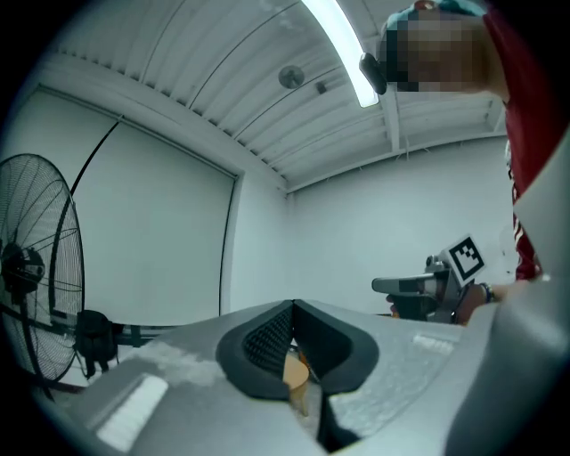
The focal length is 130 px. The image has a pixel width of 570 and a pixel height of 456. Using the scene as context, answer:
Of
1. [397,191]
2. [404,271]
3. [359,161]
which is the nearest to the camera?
[404,271]

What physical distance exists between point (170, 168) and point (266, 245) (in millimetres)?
1558

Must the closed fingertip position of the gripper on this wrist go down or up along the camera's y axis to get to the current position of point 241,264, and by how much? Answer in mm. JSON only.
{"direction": "down", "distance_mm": 356}

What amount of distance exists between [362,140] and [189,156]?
7.673 ft

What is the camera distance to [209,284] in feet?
4.318

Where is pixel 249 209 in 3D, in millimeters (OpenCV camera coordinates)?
(-518, -267, 1779)

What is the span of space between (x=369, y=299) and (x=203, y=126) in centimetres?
297.4

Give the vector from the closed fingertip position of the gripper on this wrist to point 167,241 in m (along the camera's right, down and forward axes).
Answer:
(-1.182, 0.069, 0.946)

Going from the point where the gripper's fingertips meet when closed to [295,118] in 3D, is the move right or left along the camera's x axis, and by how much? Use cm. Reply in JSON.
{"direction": "right", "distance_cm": 8.2}

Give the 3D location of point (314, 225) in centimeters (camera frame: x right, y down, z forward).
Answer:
(43.7, -5.7, 215.0)

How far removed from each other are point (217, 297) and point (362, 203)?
2255 mm

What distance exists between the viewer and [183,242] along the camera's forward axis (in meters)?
1.188

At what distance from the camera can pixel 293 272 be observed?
84.11 inches

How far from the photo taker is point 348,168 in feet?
6.212

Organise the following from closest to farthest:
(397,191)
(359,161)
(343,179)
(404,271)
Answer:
(404,271)
(397,191)
(359,161)
(343,179)

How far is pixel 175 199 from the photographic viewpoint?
117.3cm

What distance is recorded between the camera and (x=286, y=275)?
2.104 m

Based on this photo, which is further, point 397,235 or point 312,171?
point 312,171

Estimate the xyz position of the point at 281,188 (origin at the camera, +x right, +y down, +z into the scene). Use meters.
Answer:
(-0.112, -0.763, 2.433)

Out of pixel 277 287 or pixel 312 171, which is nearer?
pixel 277 287

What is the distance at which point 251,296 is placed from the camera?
1499 mm

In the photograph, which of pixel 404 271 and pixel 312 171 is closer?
pixel 404 271

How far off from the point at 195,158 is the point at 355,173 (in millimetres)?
2352

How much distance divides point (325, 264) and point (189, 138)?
7.966 ft

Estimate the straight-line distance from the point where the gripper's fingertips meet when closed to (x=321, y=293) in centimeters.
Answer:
194.2

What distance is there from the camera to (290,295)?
2047mm

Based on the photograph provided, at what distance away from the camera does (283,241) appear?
223.0 centimetres
